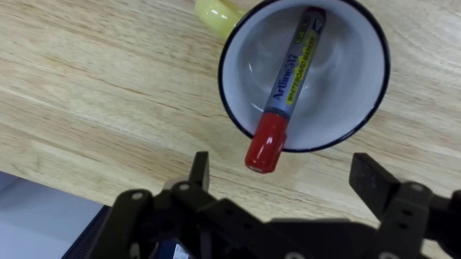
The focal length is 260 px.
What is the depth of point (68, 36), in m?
0.253
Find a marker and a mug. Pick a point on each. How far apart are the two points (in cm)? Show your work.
Marker: at (286, 88), depth ≈ 16.8 cm
Mug: at (354, 95), depth ≈ 17.4 cm
Difference in the image plane ≈ 4.6 cm
Depth difference = 17.4 - 16.8 = 0.6 cm
Distance = √(difference in the image plane² + depth difference²) = √(4.6² + 0.6²) = 4.6 cm
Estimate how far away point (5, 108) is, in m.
0.305
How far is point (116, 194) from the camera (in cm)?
34.4
